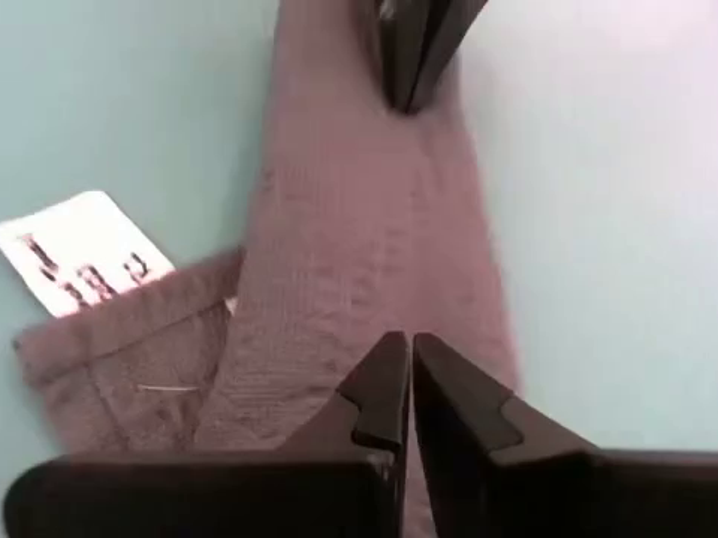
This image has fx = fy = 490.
- Can you measure the roll at (358, 254) to point (440, 211)?
- Straight line: 1.7 inches.
- Can you measure point (427, 365) to point (38, 196)?
- Straight line: 6.5 inches.
- Can you measure point (367, 181) to point (340, 432)?
- Straight line: 5.4 inches.
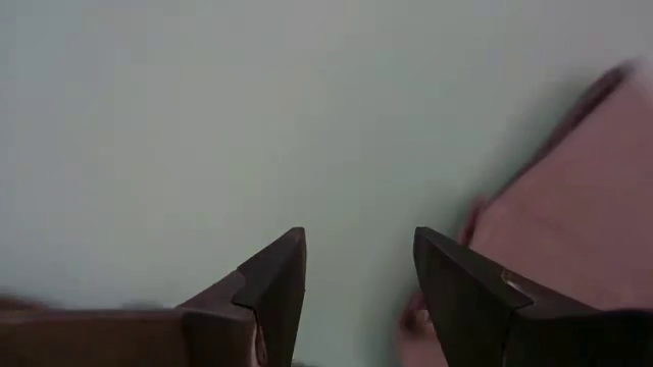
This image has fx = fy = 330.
- Can you measure the towel at (571, 215) to point (72, 21)?
- Straight line: 16.5 inches.
- Can you measure point (155, 126) to point (411, 91)?
- Straight line: 8.0 inches.
- Can you measure point (102, 122) to point (224, 327)?
- Straight line: 10.3 inches.
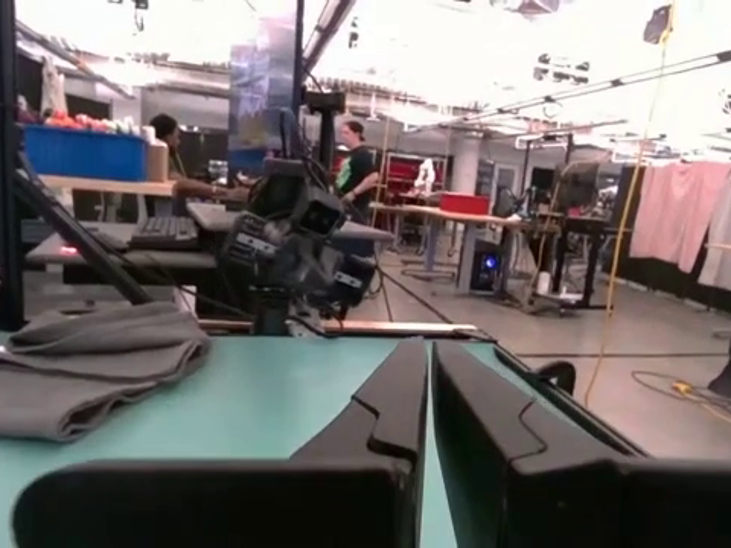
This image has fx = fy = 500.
- Can you measure the towel at (57, 373) to point (357, 350)?
- Straight line: 16.2 inches.
- Can you measure point (414, 124) to point (136, 157)?
- Straight line: 147.8 inches.
- Can you measure point (389, 395) to point (17, 318)?
- Straight line: 33.2 inches.
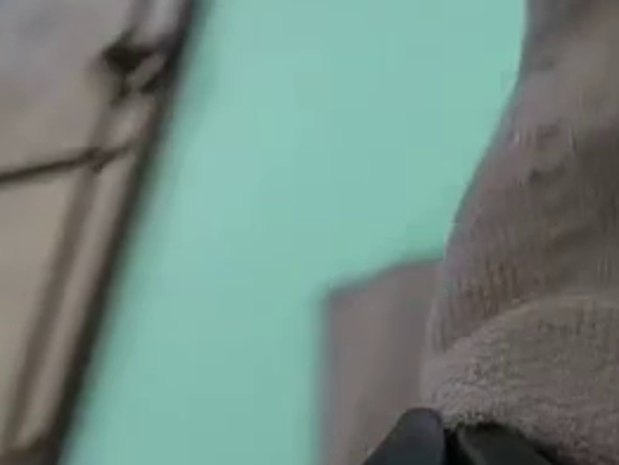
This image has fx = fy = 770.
- Can you measure point (155, 383) to point (281, 423)?
- Straight line: 5.1 inches.
- Can you measure point (228, 198) to point (608, 461)?
- Straight line: 22.0 inches.
- Can you measure point (117, 319) to point (551, 233)?
- Straight line: 22.5 inches.
